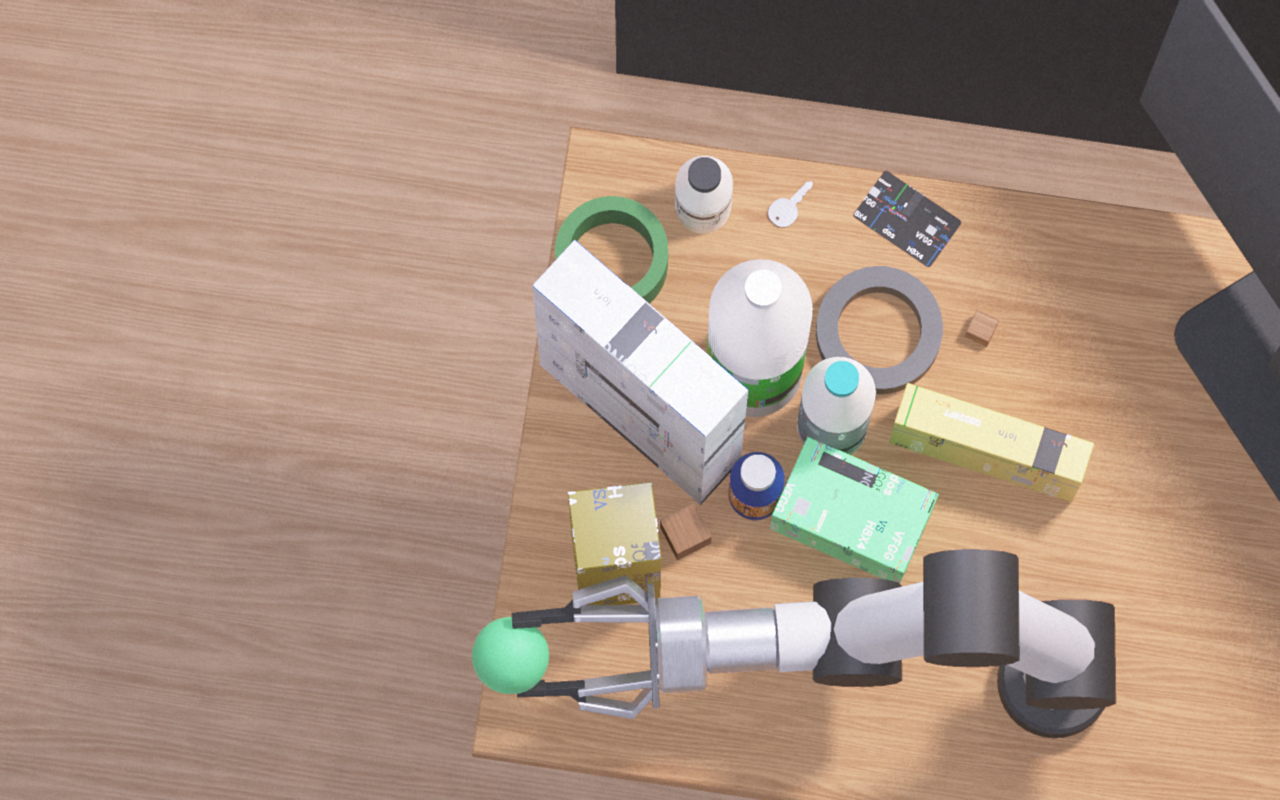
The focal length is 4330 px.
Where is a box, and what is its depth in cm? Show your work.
Pixel: (853, 511)
Edge pixels: (788, 482), (918, 540)
Apparent size = √((918 - 788)² + (540 - 482)²) = 142 px
Real size ≈ 12.6 cm
Depth = focal length × real size / apparent size = 4330 × 12.6 / 142 = 384.2 cm
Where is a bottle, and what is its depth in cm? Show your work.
Pixel: (756, 485)
Edge pixels: (729, 482), (782, 489)
Apparent size = √((782 - 729)² + (489 - 482)²) = 53 px
Real size ≈ 4.8 cm
Depth = focal length × real size / apparent size = 4330 × 4.8 / 53 = 392.2 cm
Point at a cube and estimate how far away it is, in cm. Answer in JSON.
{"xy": [981, 328], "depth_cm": 391.5}
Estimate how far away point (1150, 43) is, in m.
4.529
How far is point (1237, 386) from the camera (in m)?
3.917
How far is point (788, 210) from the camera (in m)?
3.959
